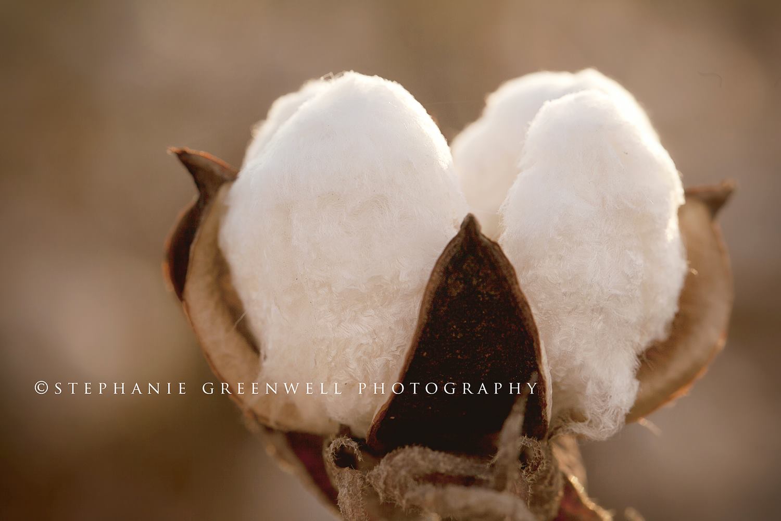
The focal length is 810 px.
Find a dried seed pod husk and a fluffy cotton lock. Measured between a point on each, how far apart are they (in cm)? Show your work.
Dried seed pod husk: pixel (692, 305), depth ~ 10.0 cm
Fluffy cotton lock: pixel (342, 242), depth ~ 8.1 cm
Difference across the image ~ 4.3 cm
Depth difference = 10.0 - 8.1 = 1.9 cm
Total distance = sqrt(difference across the image**2 + depth difference**2) = sqrt(4.3**2 + 1.9**2) = 4.7 cm
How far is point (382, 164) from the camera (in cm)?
8.1
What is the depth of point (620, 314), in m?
0.085
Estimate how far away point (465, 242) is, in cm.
7.6
